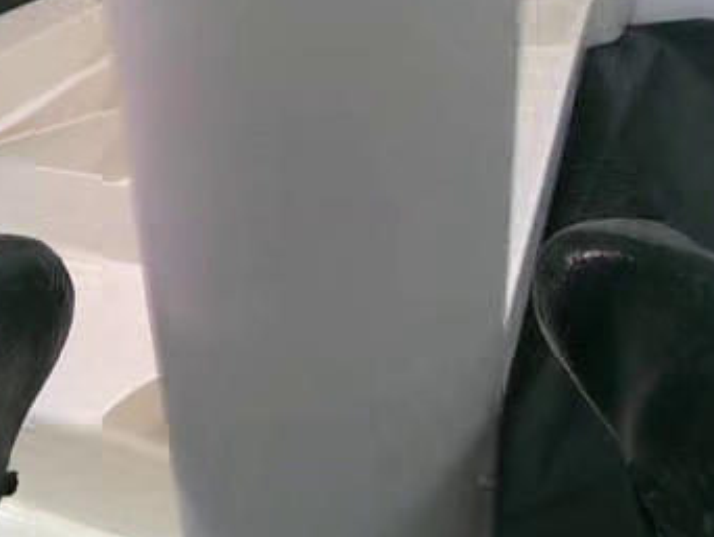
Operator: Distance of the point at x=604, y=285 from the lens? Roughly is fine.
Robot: Roughly 9 centimetres.
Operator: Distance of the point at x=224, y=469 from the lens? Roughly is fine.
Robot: Roughly 9 centimetres.
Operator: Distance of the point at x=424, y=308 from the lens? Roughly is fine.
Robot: Roughly 8 centimetres.
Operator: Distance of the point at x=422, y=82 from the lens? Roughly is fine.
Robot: Roughly 7 centimetres.
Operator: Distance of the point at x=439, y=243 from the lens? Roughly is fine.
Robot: Roughly 8 centimetres.
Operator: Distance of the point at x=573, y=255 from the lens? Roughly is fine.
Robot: Roughly 9 centimetres.
